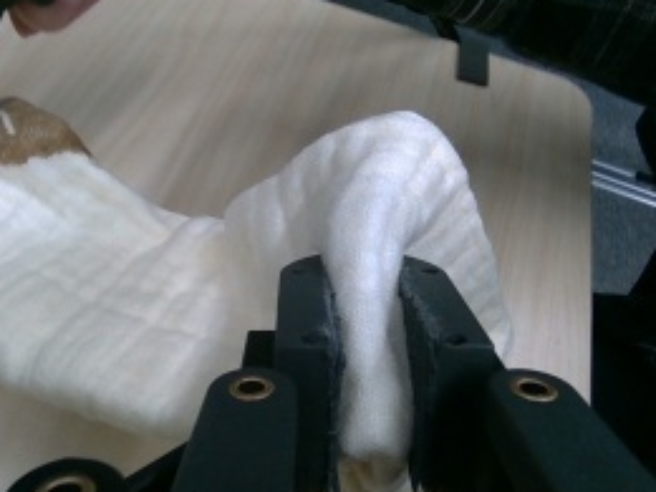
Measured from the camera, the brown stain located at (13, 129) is 15.9 centimeters away.
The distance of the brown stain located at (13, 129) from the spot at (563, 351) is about 24.5 centimeters.
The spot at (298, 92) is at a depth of 33.3 centimeters.
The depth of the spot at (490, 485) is 7.3 centimeters.
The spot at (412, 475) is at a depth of 8.5 centimeters.
